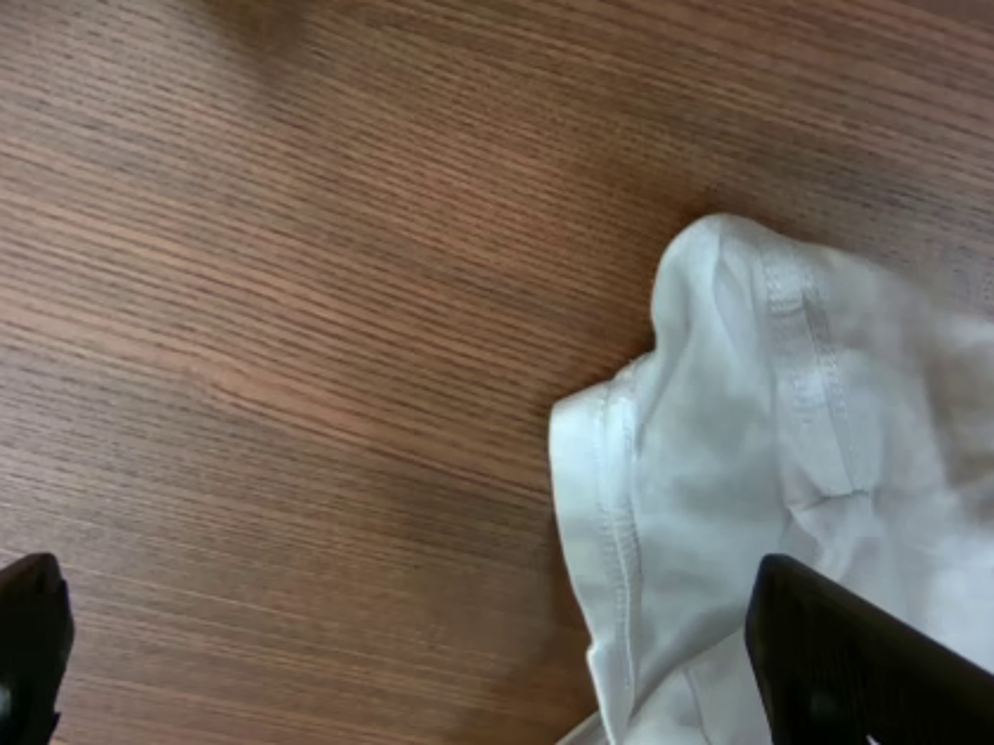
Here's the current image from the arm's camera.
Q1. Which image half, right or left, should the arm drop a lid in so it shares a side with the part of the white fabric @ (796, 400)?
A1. right

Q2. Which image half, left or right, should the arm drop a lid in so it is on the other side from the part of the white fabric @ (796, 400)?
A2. left

